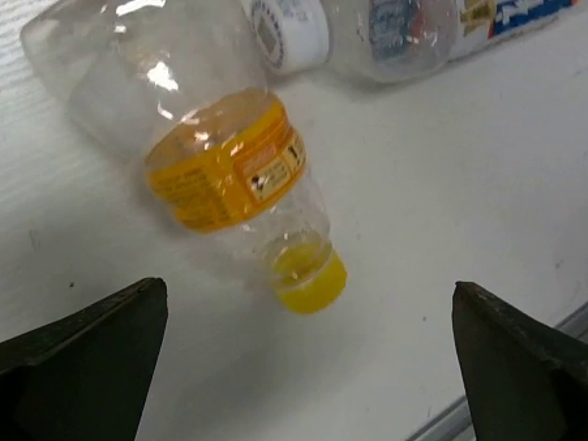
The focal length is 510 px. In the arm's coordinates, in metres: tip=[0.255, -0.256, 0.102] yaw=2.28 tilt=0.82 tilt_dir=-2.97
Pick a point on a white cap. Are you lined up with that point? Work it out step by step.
White cap: at (287, 15)
Going straight down, the gripper lands at: (232, 245)
Error right in the image ≈ 0.015 m
Error up in the image ≈ 0.085 m
Image right, in the arm's axes = (cos(yaw), sin(yaw)) = (cos(2.28), sin(2.28)) = (-0.651, 0.759)
Image up, in the arm's axes = (-sin(yaw), cos(yaw)) = (-0.759, -0.651)
Move = error right * image right + error up * image up = 0.015 * (-0.651, 0.759) + 0.085 * (-0.759, -0.651) = (-0.074, -0.044) m
Target = tip + move = (0.255, -0.256) + (-0.074, -0.044) = (0.181, -0.300) m
Length of the move = sqrt((-0.074)^2 + (-0.044)^2) = 0.086 m
Lined up (within 0.02 m)? 0.086 >= 0.02, so no
